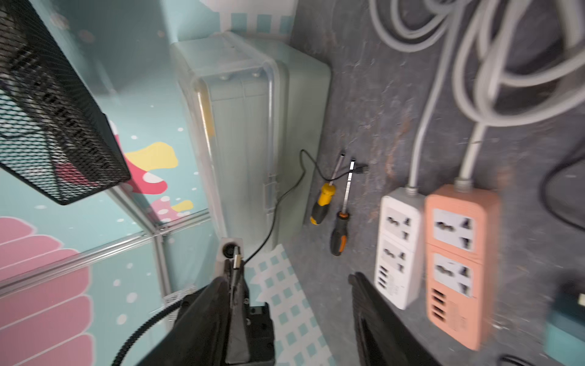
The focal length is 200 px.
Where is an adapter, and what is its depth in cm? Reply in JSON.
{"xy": [462, 216], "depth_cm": 19.1}
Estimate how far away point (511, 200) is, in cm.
18.0
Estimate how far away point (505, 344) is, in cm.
21.5
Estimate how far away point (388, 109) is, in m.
0.261
